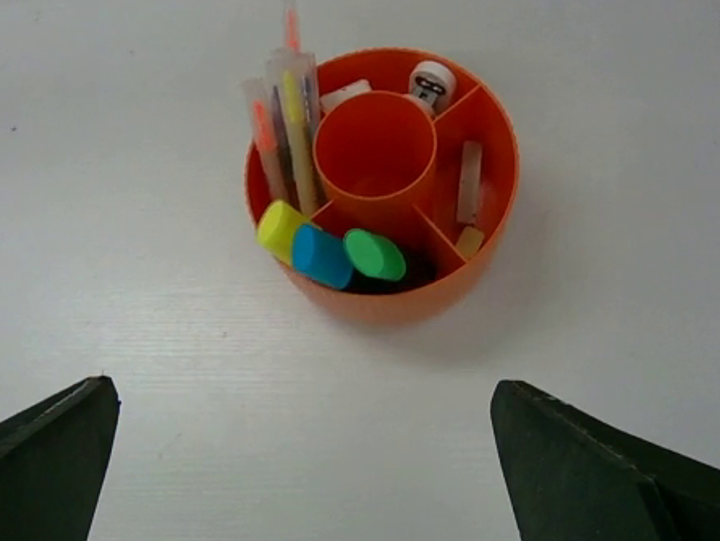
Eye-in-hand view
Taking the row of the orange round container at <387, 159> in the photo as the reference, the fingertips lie below it.
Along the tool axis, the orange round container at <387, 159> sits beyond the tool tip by 0.23 m.
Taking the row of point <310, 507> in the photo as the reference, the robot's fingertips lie above it.
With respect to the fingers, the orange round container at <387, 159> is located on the right.
